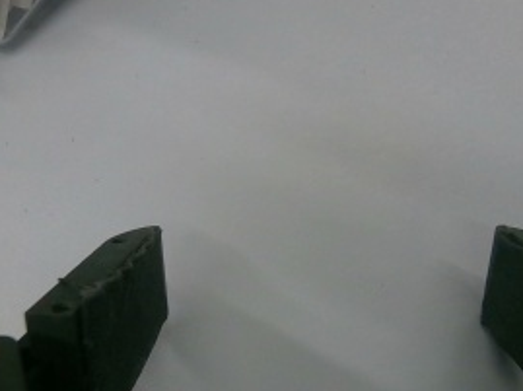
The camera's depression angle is 62 degrees.
